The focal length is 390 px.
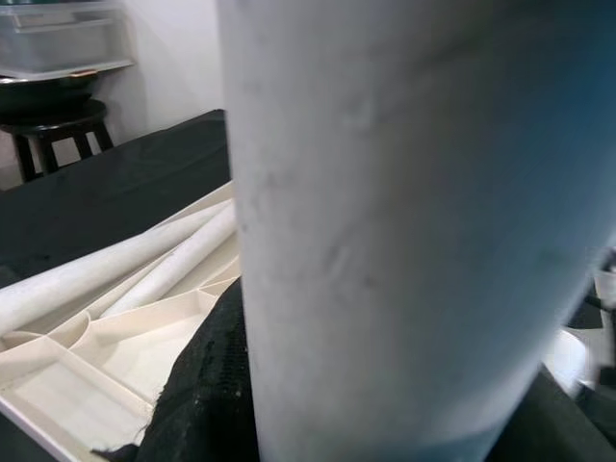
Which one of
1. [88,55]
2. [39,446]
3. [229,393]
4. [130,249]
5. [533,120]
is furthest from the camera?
[88,55]

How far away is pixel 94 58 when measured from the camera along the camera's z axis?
88.0 centimetres

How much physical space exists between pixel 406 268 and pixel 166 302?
34.9cm

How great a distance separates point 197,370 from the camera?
0.065 meters

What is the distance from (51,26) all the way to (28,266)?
635mm

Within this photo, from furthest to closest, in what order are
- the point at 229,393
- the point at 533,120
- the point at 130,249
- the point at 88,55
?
the point at 88,55
the point at 130,249
the point at 229,393
the point at 533,120

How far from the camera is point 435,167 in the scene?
4.4 cm

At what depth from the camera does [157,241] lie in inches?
17.83

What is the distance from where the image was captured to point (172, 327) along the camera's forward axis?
13.92 inches

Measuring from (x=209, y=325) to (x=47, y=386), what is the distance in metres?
0.311

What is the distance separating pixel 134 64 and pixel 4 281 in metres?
0.727

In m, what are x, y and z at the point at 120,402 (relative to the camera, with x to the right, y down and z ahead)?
(-0.145, 0.131, 0.295)

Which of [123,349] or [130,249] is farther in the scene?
[130,249]

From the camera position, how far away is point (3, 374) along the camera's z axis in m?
0.301

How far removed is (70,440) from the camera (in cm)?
26.8

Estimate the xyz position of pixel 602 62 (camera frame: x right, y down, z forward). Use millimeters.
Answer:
(31, -18, 40)

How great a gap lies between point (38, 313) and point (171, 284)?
11.6 cm

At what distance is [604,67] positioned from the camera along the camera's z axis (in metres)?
0.040

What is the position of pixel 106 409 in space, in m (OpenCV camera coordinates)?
(-0.152, 0.133, 0.288)

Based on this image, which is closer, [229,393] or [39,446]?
[229,393]

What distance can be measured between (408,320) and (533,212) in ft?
0.068

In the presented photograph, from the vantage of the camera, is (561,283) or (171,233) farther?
(171,233)

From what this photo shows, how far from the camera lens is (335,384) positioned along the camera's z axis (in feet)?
0.192
